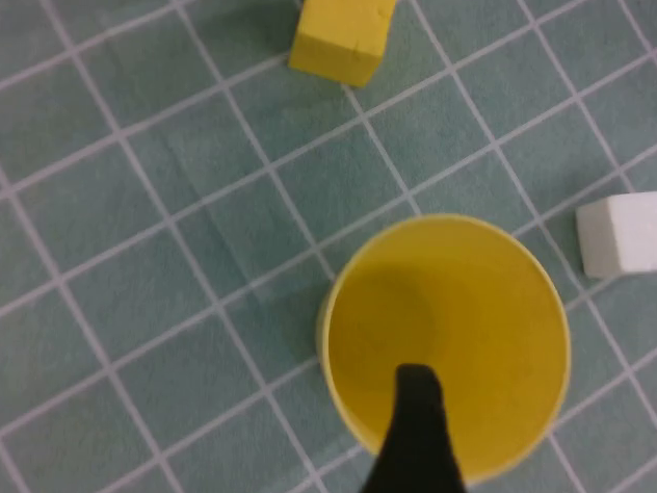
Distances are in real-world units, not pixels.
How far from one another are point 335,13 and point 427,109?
0.065 metres

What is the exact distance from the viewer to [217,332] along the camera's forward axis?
257 mm

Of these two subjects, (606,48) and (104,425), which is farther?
(606,48)

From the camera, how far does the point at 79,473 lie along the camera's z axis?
0.789 ft

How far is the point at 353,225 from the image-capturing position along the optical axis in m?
0.274

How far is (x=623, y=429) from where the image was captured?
28.3 centimetres

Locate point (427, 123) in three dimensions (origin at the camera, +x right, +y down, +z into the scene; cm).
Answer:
(4.5, -5.6, 28.7)

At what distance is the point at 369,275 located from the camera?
0.878 feet

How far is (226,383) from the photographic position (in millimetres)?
255

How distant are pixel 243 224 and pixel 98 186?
0.197 feet

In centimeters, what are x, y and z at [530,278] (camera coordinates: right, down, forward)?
(6.6, 1.0, 20.6)

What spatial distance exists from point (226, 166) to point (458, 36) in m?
0.125

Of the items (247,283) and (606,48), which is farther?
(606,48)

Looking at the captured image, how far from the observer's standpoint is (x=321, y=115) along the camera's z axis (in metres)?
0.279

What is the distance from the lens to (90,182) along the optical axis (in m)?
0.258

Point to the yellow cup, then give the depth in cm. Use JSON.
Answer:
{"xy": [464, 310], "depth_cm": 24.6}

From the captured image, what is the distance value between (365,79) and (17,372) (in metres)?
0.183

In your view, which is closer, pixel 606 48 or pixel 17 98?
pixel 17 98
